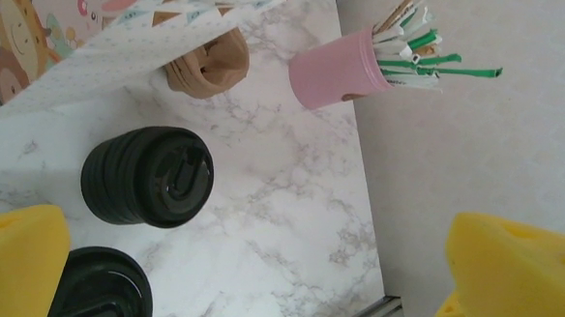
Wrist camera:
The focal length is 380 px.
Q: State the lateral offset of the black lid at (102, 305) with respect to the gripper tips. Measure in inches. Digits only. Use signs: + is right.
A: -3.8
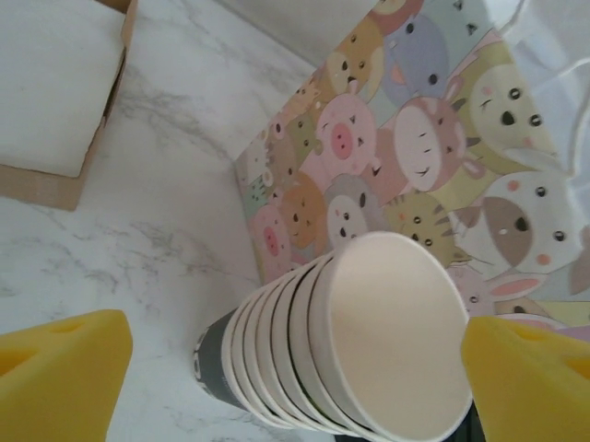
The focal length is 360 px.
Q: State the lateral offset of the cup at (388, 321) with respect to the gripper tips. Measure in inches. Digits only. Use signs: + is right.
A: +2.1
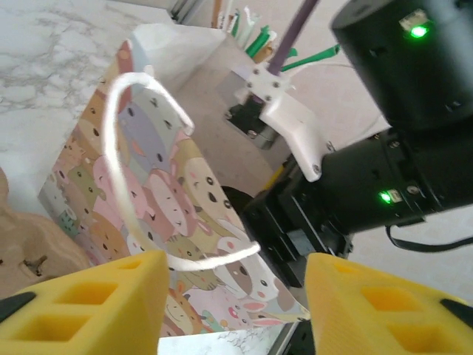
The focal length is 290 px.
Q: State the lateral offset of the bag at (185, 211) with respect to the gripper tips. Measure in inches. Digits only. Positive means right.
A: -1.5
